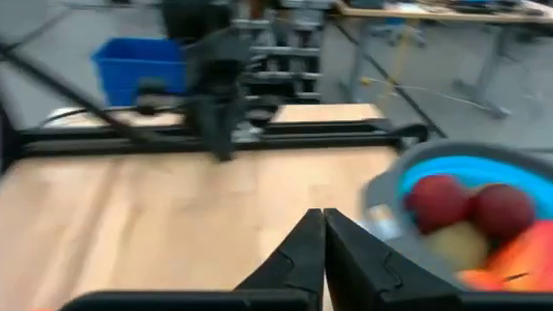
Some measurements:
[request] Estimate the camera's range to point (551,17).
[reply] 234.0 centimetres, roughly.
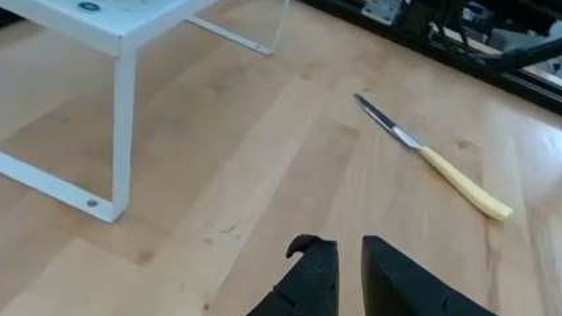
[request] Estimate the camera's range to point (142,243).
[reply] 27.7 centimetres, roughly.
